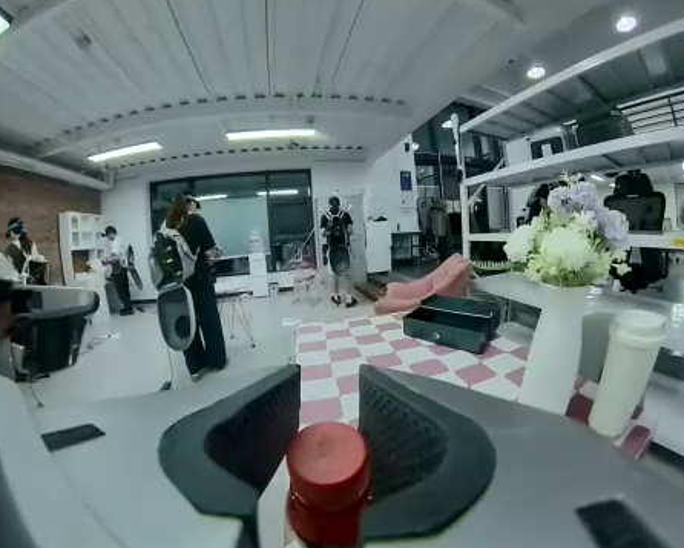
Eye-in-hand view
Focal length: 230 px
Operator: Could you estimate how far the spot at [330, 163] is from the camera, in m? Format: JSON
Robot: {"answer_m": 4.644}
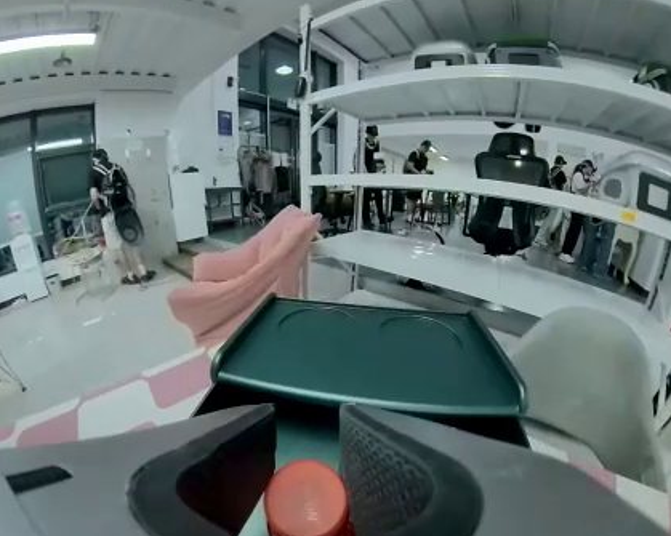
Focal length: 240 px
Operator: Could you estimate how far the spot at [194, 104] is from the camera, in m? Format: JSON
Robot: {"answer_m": 3.350}
